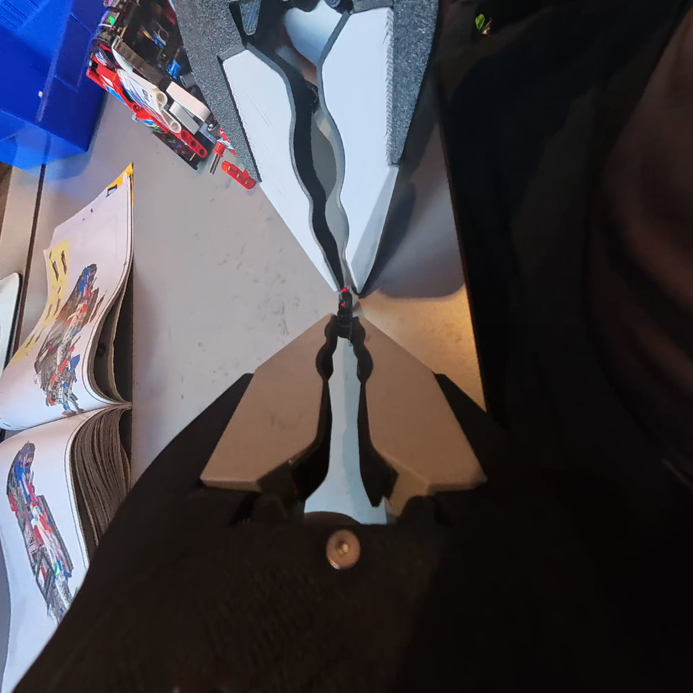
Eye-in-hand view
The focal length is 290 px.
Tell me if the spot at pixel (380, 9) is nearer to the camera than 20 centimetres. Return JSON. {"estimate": true}
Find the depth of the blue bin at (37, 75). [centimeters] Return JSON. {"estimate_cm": 49.8}
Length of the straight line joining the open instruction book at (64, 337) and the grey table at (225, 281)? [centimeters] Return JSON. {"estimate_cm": 19.4}
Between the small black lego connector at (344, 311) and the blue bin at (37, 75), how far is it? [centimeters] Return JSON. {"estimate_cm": 77.4}
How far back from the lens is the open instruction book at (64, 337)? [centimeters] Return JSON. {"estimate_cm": 28.1}
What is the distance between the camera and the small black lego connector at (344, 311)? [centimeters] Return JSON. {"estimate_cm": 15.0}
